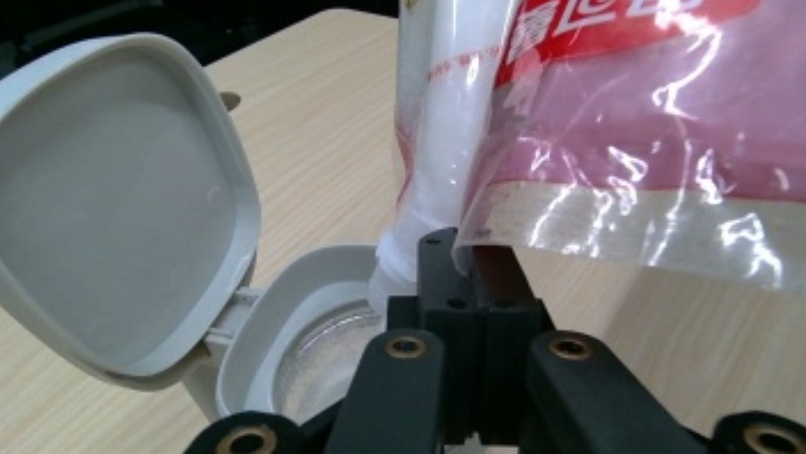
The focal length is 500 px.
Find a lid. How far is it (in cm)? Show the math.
Location: (101, 202)
Endpoints: (10, 75), (208, 324)
Size in the image = √((208 − 10)² + (324 − 75)²) = 318 px
Actual size ≈ 7.5 cm
Depth = focal length × actual size ÷ size in the image = 500 × 7.5 ÷ 318 = 11.8 cm
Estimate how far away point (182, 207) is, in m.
0.143
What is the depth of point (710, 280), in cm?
27.9
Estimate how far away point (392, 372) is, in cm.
7.1
